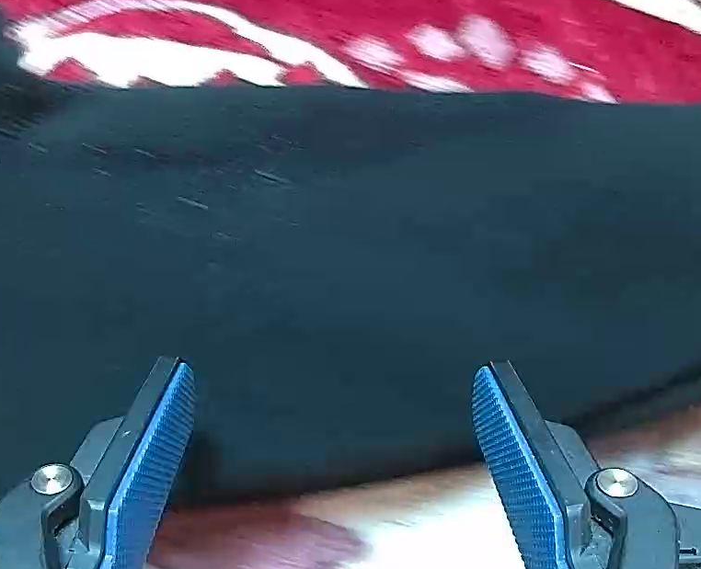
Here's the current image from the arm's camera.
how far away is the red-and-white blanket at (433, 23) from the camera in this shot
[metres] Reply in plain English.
Looking through the camera, the red-and-white blanket at (433, 23) is about 0.228 metres away.
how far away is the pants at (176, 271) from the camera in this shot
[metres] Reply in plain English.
Looking through the camera, the pants at (176, 271) is about 0.144 metres away.
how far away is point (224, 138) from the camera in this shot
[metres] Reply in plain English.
Looking through the camera, point (224, 138) is about 0.159 metres away.
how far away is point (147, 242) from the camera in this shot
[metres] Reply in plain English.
Looking through the camera, point (147, 242) is about 0.144 metres away.
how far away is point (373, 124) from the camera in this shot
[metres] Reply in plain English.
Looking through the camera, point (373, 124) is about 0.174 metres away.
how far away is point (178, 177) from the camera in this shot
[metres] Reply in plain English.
Looking through the camera, point (178, 177) is about 0.151 metres away.
